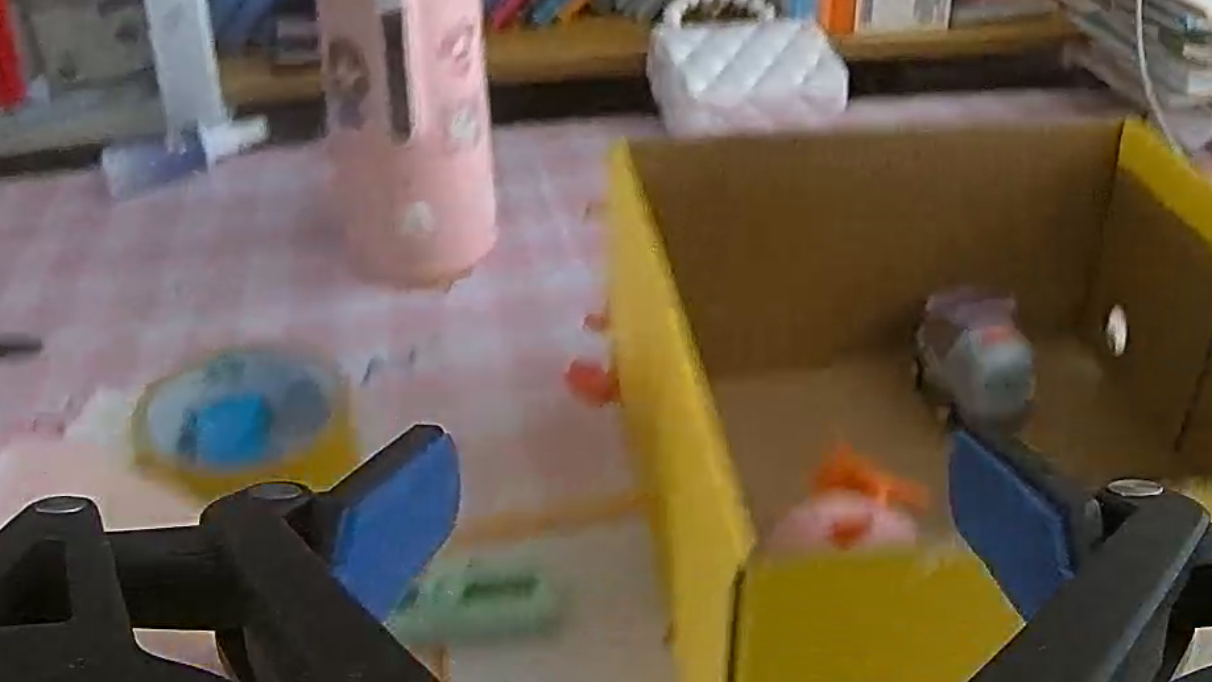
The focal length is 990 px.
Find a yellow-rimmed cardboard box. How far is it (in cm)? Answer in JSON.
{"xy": [773, 271], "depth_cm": 41.9}
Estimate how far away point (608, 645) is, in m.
0.31
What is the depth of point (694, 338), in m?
0.42
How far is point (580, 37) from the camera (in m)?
0.73
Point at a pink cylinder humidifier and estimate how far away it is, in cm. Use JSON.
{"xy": [400, 8], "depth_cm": 42.8}
